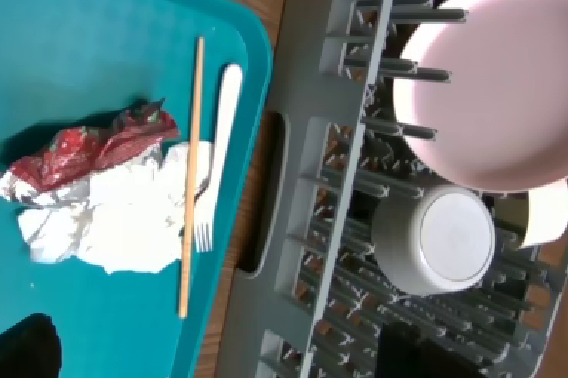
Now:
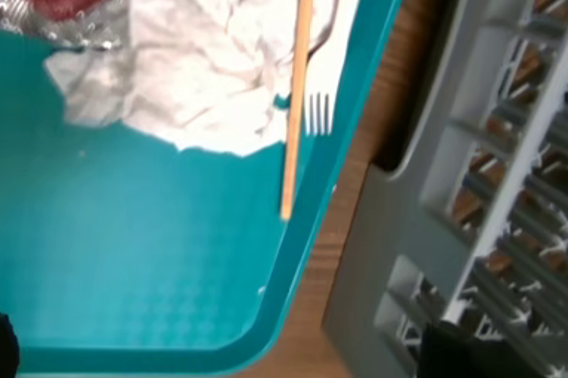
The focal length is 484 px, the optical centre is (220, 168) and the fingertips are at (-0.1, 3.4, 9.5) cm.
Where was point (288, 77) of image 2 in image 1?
[183, 214]
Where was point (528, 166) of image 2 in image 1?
[334, 259]
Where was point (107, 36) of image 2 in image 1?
[72, 198]
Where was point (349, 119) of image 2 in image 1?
[222, 239]
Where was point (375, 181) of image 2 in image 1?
[241, 280]
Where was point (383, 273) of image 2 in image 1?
[256, 346]
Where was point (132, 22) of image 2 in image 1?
[91, 188]
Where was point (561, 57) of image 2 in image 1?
[342, 191]
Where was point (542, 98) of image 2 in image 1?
[336, 217]
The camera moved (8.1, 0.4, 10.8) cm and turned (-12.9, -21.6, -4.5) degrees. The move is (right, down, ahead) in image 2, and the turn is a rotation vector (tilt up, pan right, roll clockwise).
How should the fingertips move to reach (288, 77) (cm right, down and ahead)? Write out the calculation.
Same point in image 1: (183, 214)
Lens distortion: small
Corrected for the turn = (183, 214) rotated by (12.9, 21.6, 4.5) degrees = (372, 107)
Shift in x = 372 - 288 = 84 px
Pixels from centre = 372 - 220 = 152 px
Depth = (focal length * move right - pixels from centre * move ahead) / shift = (484 * 8.1 - 152 * 10.8) / 84 = (3920.4 - 1641.6) / 84 = 2278.8 / 84 = 27.1 cm
Right of the camera = (x - centre x) * depth / focal length = (288 - 220) * 27.1 / 484 = 3.8 cm
Down from the camera = (y - centre y) * depth / focal length = (77 - 168) * 27.1 / 484 = -5.1 cm
Offset = (right, down, depth) - fingertips = (3.8, -5.1, 27.1) - (-0.1, 3.4, 9.5) = (3.9, -8.5, 17.6) cm
Between the fingers? no
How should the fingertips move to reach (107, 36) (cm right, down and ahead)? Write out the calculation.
Same point in image 1: (72, 198)
Lens distortion: small
Corrected for the turn = (72, 198) rotated by (12.9, 21.6, 4.5) degrees = (261, 84)
Shift in x = 261 - 107 = 154 px
Pixels from centre = 261 - 220 = 41 px
Depth = (focal length * move right - pixels from centre * move ahead) / shift = (484 * 8.1 - 41 * 10.8) / 154 = (3920.4 - 442.8) / 154 = 3477.6 / 154 = 22.6 cm
Right of the camera = (x - centre x) * depth / focal length = (107 - 220) * 22.6 / 484 = -5.3 cm
Down from the camera = (y - centre y) * depth / focal length = (36 - 168) * 22.6 / 484 = -6.2 cm
Offset = (right, down, depth) - fingertips = (-5.3, -6.2, 22.6) - (-0.1, 3.4, 9.5) = (-5.2, -9.6, 13.1) cm
Between the fingers? no
